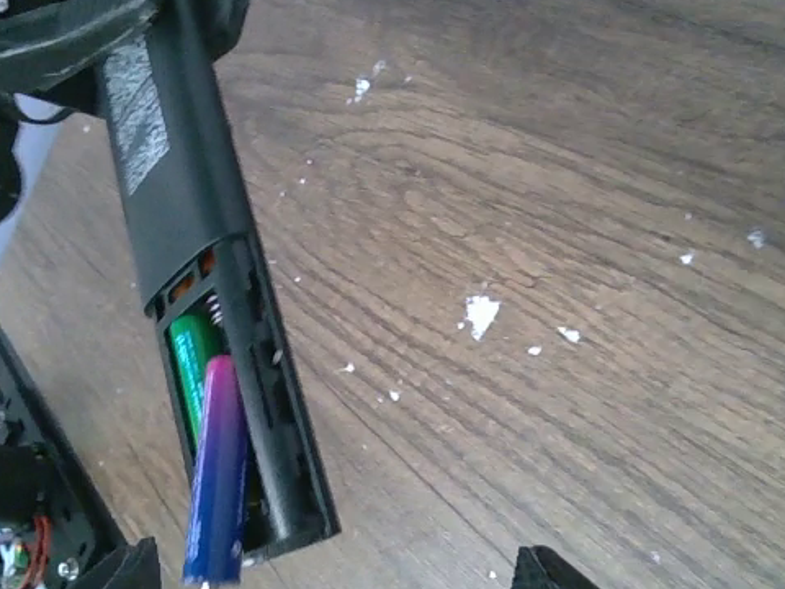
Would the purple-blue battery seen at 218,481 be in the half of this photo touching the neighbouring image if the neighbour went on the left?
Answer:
yes
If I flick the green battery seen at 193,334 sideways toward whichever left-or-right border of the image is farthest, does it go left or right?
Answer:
right
